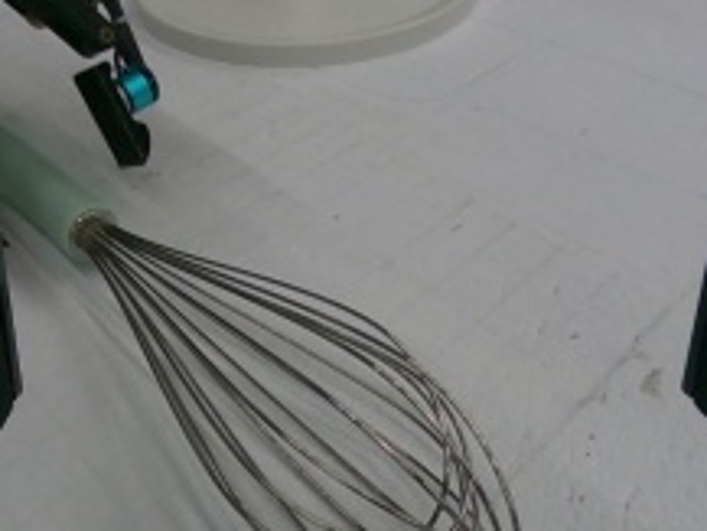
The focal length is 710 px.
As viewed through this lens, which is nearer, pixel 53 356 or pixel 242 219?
pixel 53 356

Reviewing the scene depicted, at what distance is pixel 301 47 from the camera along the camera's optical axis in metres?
0.350

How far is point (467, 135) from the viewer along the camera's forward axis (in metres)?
0.309

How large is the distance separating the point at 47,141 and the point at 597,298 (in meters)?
0.237

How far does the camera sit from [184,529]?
180 millimetres

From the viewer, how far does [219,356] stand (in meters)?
0.220

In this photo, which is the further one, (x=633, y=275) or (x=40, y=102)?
(x=40, y=102)

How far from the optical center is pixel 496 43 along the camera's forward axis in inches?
14.56

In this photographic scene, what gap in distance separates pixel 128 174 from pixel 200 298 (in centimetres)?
8.3

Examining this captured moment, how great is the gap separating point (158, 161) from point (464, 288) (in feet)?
0.463

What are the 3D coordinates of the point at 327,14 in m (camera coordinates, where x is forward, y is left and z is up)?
(0.376, 0.015, 0.135)

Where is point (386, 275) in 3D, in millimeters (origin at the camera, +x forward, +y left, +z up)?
(247, -10, -3)

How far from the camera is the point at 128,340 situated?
0.735ft

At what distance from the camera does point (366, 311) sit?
235 millimetres

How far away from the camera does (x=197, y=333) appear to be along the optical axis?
0.227m

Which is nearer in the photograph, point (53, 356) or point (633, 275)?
point (53, 356)

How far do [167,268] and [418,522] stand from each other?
12.0 centimetres

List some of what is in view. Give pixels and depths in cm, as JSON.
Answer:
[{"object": "whisk", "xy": [301, 441], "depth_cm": 19.9}]
